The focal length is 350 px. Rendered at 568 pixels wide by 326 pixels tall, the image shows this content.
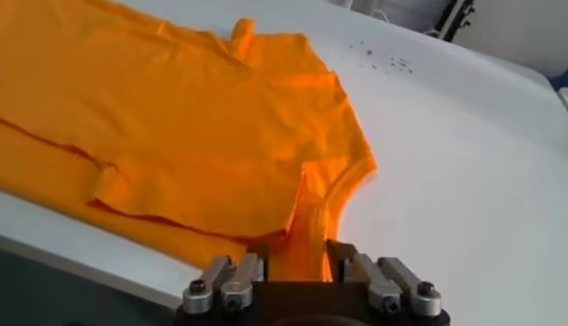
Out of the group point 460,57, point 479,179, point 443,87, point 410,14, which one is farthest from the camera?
point 410,14

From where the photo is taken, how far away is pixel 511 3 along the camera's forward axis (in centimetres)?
169.9

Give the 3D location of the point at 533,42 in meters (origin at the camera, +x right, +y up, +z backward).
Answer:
(1.305, 0.628, -1.790)

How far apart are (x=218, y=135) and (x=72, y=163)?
0.423ft

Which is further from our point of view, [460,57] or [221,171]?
[460,57]

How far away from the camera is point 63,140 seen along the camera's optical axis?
29.6cm

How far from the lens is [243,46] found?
0.452m

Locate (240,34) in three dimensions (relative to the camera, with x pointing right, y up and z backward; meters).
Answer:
(-0.058, 0.171, -0.459)

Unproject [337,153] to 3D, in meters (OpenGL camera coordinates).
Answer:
(0.055, 0.010, -0.359)

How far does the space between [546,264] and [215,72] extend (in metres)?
0.402

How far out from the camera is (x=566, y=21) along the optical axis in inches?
66.77

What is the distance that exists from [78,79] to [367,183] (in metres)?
0.315

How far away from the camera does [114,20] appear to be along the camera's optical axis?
44.7 cm

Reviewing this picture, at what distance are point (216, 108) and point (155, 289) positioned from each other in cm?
20.1

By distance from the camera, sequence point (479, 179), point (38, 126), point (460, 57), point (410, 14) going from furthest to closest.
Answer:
point (410, 14) > point (460, 57) > point (479, 179) > point (38, 126)

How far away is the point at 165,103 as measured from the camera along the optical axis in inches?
14.20

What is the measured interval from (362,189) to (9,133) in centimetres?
31.7

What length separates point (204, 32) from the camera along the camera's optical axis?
460mm

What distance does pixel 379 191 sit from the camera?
34.0 cm

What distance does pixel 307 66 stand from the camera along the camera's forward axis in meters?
0.467

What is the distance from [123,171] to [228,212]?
96 millimetres

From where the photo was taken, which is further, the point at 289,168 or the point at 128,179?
the point at 289,168

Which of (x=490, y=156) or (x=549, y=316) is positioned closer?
(x=549, y=316)
